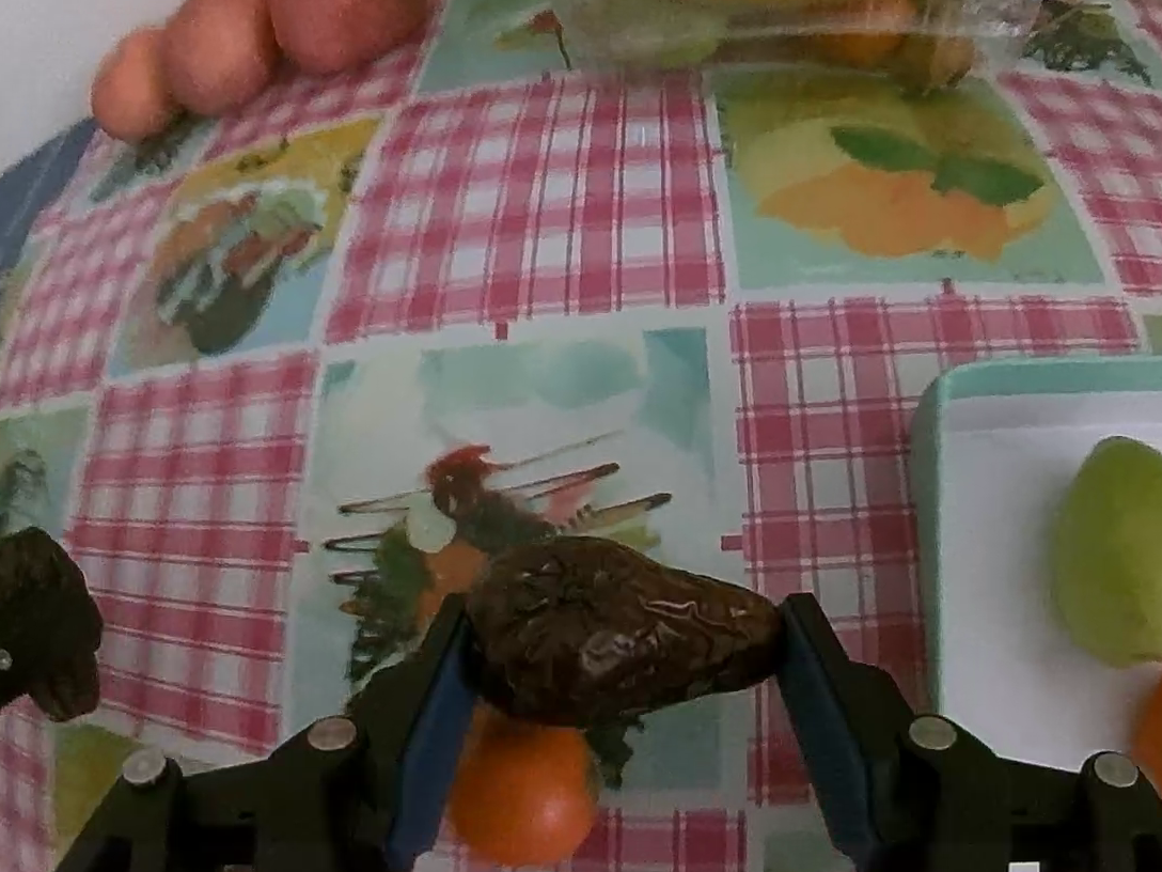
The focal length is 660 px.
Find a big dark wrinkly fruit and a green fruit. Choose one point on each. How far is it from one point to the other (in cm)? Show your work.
Big dark wrinkly fruit: pixel (587, 629), depth ≈ 10.1 cm
Green fruit: pixel (1128, 528), depth ≈ 10.0 cm
Gap across the image ≈ 10.6 cm
Depth gap = 10.1 − 10.0 = 0.1 cm
Total distance = √(gap across the image² + depth gap²) = √(10.6² + 0.1²) = 10.6 cm
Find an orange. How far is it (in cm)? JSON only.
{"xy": [522, 798], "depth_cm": 10.8}
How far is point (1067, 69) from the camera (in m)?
0.198
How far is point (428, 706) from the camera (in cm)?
8.3
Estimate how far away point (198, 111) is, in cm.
25.9
